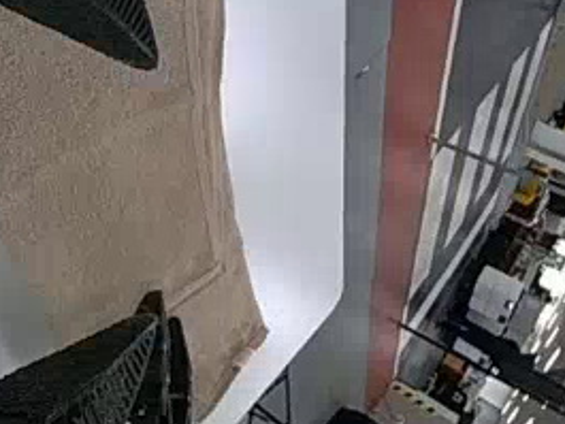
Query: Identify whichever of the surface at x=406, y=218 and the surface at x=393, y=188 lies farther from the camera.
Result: The surface at x=406, y=218 is deeper.
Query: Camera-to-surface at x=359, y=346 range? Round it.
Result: 4.4 metres from the camera.
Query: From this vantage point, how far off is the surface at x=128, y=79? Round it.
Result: The camera is 0.3 metres from the surface at x=128, y=79.
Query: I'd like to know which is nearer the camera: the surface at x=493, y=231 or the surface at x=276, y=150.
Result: The surface at x=276, y=150.
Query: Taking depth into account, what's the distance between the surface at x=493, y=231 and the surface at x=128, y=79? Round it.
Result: I'd say 9.2 metres.
